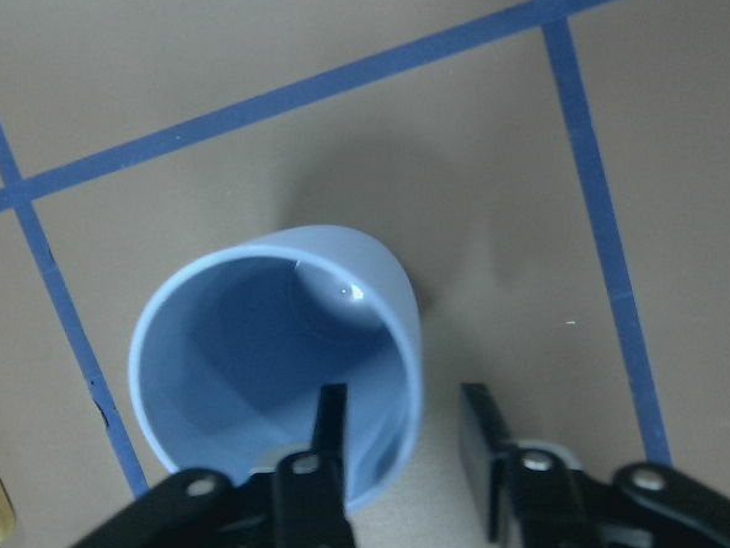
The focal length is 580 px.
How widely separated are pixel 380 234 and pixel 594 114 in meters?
0.09

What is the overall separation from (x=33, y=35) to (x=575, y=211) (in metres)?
0.23

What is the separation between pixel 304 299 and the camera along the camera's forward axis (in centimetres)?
24.4

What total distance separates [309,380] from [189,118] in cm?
11.8

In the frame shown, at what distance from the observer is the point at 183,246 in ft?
0.82

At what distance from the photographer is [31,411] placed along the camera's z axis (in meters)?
0.28

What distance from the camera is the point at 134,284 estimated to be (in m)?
0.26

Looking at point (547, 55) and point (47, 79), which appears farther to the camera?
point (47, 79)

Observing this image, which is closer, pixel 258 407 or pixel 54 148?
pixel 258 407

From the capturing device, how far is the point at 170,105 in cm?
23.7

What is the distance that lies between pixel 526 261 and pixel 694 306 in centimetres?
6.9

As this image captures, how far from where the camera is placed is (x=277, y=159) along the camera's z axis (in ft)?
0.78

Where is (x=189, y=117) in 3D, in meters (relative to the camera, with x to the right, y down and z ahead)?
(-0.072, -0.065, 0.237)

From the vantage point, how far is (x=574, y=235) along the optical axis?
230 mm

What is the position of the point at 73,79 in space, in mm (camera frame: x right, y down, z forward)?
(-121, -81, 239)

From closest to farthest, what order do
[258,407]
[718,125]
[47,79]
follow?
[258,407]
[718,125]
[47,79]

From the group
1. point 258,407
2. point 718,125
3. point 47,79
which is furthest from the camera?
point 47,79

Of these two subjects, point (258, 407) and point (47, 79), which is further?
point (47, 79)

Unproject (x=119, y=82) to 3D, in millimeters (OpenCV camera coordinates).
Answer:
(-101, -79, 237)

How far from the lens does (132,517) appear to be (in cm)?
9.6

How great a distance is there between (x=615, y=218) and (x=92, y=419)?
9.87 inches

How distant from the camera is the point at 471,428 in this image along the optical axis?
0.460 ft

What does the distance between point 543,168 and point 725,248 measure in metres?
0.08
